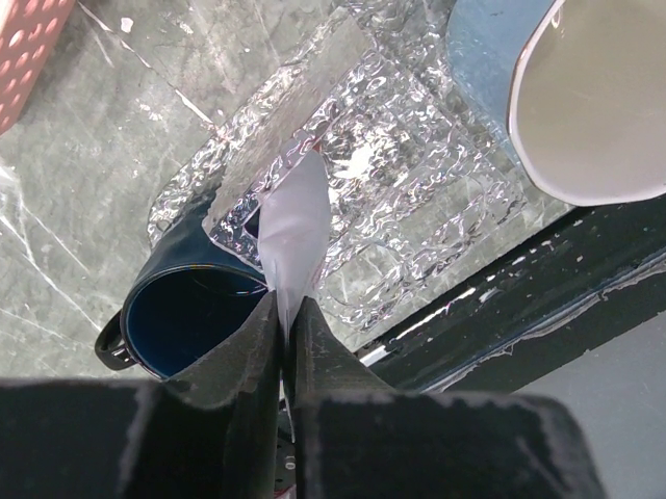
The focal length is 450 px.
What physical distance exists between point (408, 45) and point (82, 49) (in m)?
0.167

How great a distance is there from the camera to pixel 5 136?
246 mm

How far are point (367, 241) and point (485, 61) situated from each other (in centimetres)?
8.5

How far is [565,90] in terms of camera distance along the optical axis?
0.210 m

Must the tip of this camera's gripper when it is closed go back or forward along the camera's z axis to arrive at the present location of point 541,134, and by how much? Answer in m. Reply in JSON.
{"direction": "forward", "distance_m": 0.025}

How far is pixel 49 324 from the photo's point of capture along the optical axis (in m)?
0.325

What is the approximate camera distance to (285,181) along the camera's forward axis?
7.09 inches

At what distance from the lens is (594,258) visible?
0.312m

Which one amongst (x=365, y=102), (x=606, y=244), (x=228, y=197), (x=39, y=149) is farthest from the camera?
(x=606, y=244)

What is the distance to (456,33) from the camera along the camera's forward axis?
0.209m

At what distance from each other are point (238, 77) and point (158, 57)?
0.138 ft

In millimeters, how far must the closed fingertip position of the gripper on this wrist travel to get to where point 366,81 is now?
84

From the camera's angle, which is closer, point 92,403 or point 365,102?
point 92,403

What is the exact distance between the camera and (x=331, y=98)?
0.166 m

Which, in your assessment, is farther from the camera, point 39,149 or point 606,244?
point 606,244

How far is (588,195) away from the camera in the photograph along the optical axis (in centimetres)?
15.4

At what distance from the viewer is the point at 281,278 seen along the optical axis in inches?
5.47

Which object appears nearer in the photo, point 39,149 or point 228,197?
point 228,197

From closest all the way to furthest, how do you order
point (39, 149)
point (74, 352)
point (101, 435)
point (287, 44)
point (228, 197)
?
point (101, 435), point (228, 197), point (287, 44), point (39, 149), point (74, 352)

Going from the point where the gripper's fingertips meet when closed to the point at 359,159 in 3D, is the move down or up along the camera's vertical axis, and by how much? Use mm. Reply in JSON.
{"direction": "up", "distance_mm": 54}

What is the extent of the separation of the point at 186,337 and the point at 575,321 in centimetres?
27.7

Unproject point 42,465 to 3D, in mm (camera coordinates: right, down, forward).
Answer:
(-20, 15, 29)

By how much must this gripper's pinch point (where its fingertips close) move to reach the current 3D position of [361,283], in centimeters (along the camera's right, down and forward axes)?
(3.3, 0.5, 16.7)

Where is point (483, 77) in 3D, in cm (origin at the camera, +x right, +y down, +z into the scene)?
(5.1, -5.9, 15.6)

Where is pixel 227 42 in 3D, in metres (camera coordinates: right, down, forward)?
(-0.054, -0.106, 0.226)

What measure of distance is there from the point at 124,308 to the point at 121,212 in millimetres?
97

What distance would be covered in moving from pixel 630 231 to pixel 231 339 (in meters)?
0.297
